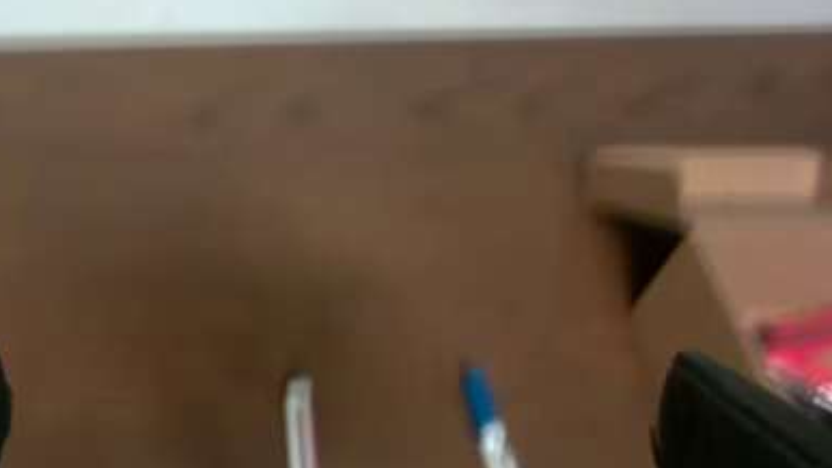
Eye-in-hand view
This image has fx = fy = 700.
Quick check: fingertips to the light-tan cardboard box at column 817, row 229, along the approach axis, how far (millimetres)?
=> ~285 millimetres
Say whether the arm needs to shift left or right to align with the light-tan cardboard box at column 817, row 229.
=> right
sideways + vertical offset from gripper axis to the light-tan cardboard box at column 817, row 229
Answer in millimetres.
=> right by 300 millimetres; down by 164 millimetres
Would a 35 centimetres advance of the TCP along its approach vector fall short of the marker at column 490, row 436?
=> no
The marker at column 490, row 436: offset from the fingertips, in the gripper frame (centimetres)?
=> right by 10.0 centimetres; down by 27.6 centimetres; forward by 22.8 centimetres
